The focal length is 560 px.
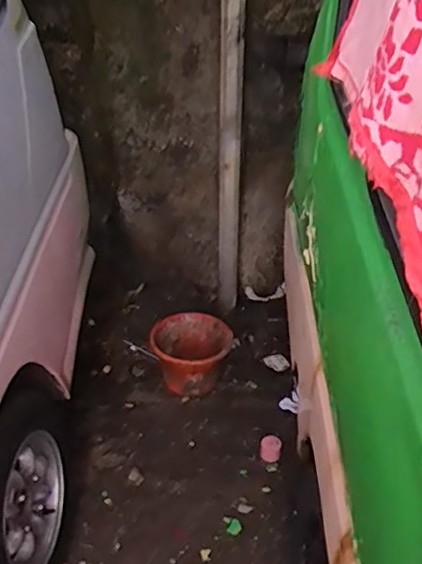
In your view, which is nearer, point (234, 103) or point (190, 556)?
point (190, 556)

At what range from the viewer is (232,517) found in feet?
4.963

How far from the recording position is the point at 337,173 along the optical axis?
2.765 feet

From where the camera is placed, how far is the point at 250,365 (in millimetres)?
1996

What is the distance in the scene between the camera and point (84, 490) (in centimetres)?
159.1

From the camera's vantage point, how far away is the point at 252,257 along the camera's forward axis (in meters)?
2.196

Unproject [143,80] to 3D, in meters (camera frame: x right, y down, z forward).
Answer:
(-0.209, -0.627, 1.772)

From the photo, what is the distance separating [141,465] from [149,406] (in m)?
0.227

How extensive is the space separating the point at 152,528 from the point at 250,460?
0.349 meters

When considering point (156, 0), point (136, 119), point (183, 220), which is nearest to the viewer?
point (156, 0)

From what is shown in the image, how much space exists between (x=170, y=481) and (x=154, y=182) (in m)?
1.002

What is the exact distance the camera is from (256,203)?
2.071 m

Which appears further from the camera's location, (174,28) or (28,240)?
(174,28)

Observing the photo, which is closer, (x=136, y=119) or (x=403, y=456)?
(x=403, y=456)

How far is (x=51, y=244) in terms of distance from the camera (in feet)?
4.560

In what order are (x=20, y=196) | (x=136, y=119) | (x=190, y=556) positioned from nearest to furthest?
(x=20, y=196)
(x=190, y=556)
(x=136, y=119)

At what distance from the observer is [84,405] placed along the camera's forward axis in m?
1.871

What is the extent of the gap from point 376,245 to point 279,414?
1.205m

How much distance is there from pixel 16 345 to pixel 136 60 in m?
1.000

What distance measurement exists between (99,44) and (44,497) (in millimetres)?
1256

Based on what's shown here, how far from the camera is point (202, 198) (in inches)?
79.81

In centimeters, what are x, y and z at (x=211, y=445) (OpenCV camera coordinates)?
(0.3, 50.8, 171.9)

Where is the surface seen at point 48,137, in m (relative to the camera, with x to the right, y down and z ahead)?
(-0.399, -0.353, 1.389)
